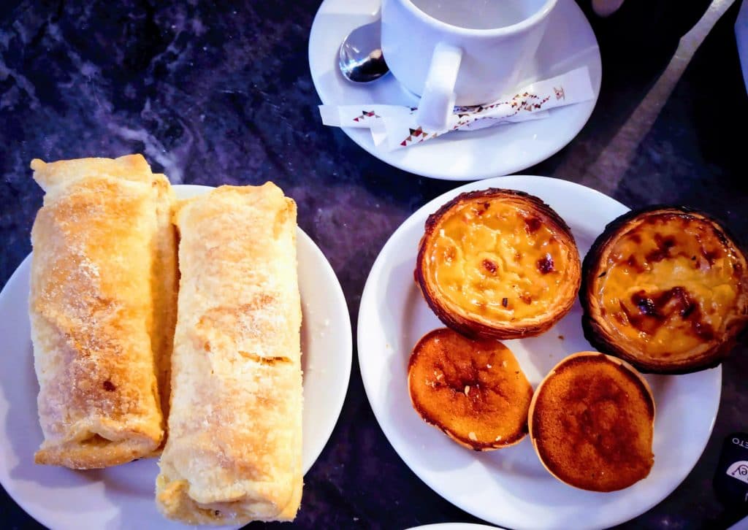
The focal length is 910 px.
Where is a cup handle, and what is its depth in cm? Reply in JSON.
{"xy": [440, 87], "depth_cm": 41.2}
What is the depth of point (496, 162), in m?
0.467
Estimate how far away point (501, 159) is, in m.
0.468
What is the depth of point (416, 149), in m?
0.469
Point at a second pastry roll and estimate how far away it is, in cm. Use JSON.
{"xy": [234, 362], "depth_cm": 40.0}
